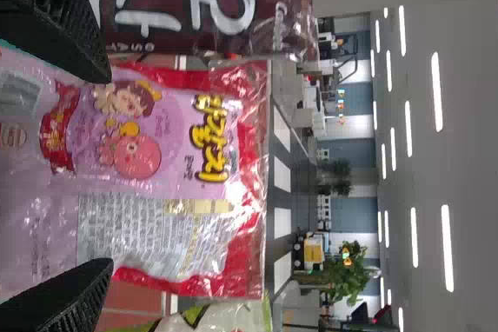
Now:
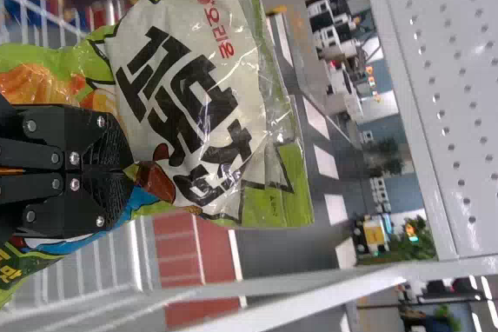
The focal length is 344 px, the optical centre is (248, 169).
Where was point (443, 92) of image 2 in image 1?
out of view
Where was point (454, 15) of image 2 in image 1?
out of view
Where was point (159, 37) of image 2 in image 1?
moved
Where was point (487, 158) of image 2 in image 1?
out of view
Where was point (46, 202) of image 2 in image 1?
moved
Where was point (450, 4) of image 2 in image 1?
out of view
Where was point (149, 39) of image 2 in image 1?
moved
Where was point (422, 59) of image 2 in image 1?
out of view
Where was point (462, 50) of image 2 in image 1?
out of view
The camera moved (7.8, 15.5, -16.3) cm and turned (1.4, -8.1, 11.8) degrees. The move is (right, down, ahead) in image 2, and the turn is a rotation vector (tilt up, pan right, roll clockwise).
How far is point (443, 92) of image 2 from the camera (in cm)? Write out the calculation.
In image 1: out of view, so can't triangulate
Depth by eye ≈ 31.1 cm
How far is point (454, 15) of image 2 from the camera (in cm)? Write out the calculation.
In image 1: out of view, so can't triangulate
Depth by eye ≈ 31.5 cm
